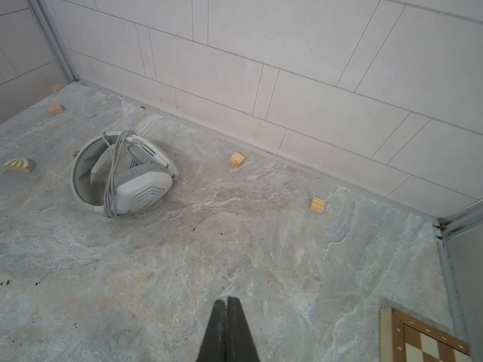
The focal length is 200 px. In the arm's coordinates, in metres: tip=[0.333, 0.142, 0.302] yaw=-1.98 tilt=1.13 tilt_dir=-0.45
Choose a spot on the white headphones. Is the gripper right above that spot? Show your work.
White headphones: at (122, 175)
Spot straight below the gripper: (208, 349)
Gap right in the picture ≈ -0.168 m
Gap up in the picture ≈ 0.237 m
Picture right, in the arm's axes = (cos(yaw), sin(yaw)) = (cos(-1.98), sin(-1.98)) = (-0.398, -0.917)
Picture up, in the arm's axes = (-sin(yaw), cos(yaw)) = (0.917, -0.398)
Move = gap right × picture right + gap up × picture up = -0.168 × (-0.398, -0.917) + 0.237 × (0.917, -0.398) = (0.284, 0.060) m
Goal = tip + move = (0.333, 0.142) + (0.284, 0.060) = (0.617, 0.202) m
Distance to move = √(0.284² + 0.060²) = 0.290 m
Lined up (within 0.02 m)? 0.290 ≥ 0.02, so no
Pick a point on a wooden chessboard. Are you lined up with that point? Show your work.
Wooden chessboard: at (423, 341)
Spot straight below the gripper: (208, 349)
Gap right in the picture ≈ 0.350 m
Gap up in the picture ≈ 0.006 m
Picture right, in the arm's axes = (cos(yaw), sin(yaw)) = (cos(-1.98), sin(-1.98)) = (-0.398, -0.917)
Picture up, in the arm's axes = (-sin(yaw), cos(yaw)) = (0.917, -0.398)
Move = gap right × picture right + gap up × picture up = 0.350 × (-0.398, -0.917) + 0.006 × (0.917, -0.398) = (-0.134, -0.323) m
Goal = tip + move = (0.333, 0.142) + (-0.134, -0.323) = (0.199, -0.181) m
Distance to move = √((-0.134)² + (-0.323)²) = 0.350 m
Lined up (within 0.02 m)? 0.350 ≥ 0.02, so no
